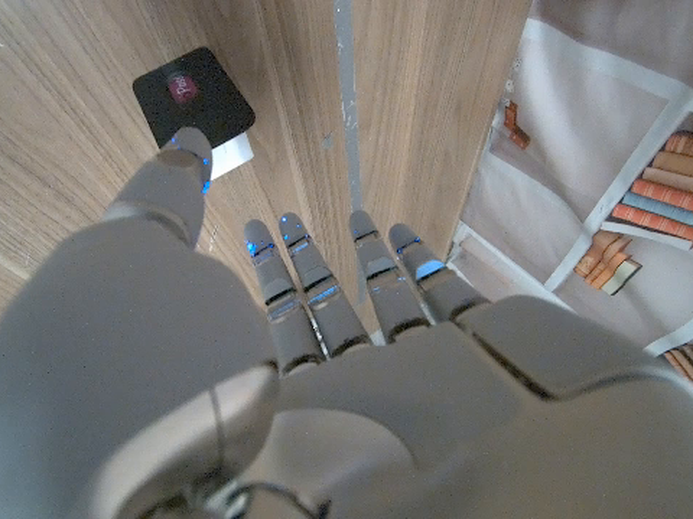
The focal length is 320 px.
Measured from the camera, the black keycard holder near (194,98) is 216 mm away.
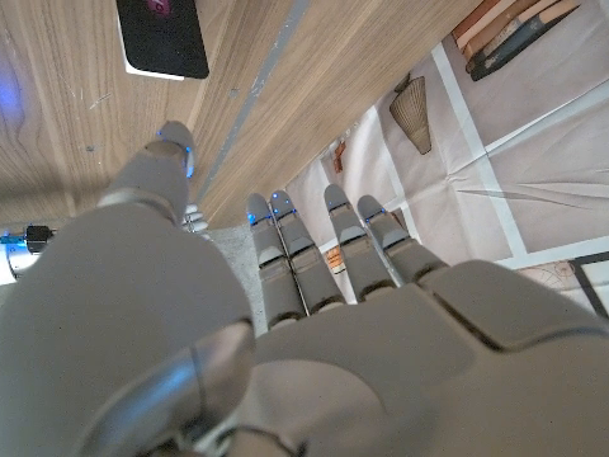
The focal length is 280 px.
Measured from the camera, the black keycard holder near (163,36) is 230 mm away.
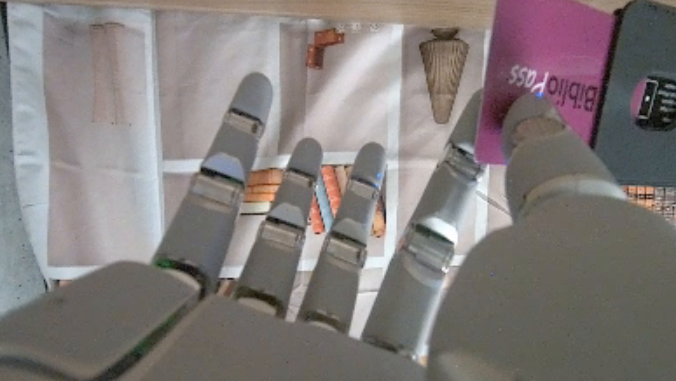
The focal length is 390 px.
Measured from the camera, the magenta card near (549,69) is 148 mm away.
